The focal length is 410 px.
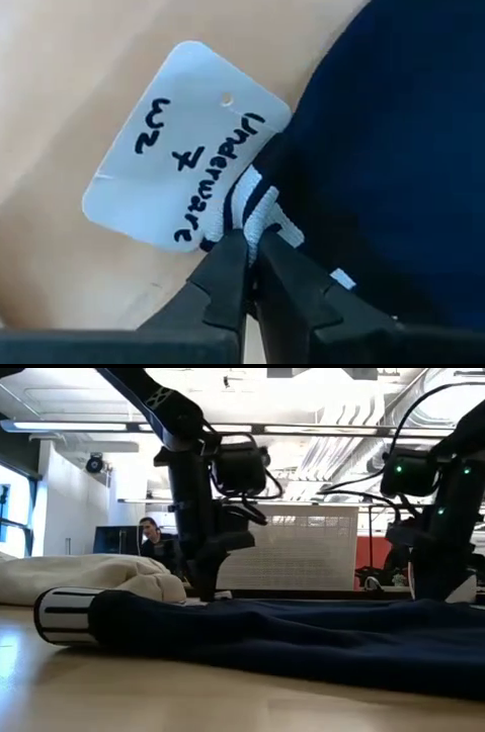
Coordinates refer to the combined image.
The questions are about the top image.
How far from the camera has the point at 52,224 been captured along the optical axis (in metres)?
0.111

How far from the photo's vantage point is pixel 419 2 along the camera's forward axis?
0.104m

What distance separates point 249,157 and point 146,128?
0.094 ft

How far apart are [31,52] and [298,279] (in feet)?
0.295

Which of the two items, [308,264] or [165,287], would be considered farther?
[165,287]

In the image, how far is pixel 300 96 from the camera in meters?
0.108

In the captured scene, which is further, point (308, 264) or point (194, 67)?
point (194, 67)

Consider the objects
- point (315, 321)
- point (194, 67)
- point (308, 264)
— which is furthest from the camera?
point (194, 67)

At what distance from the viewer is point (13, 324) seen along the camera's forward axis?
11.5cm

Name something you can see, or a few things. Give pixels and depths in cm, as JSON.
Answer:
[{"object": "white paper tag", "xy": [185, 146], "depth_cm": 10.8}]

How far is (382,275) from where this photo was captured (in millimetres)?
116

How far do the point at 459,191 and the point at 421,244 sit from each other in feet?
0.056

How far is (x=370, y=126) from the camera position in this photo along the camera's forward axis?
0.358ft

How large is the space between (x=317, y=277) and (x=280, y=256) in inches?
0.44

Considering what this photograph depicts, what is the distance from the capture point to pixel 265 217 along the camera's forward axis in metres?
0.109

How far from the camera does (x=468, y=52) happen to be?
0.106 m

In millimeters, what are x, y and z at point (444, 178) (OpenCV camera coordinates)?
(54, -1, 111)

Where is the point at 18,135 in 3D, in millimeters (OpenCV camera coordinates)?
(-62, -13, 108)
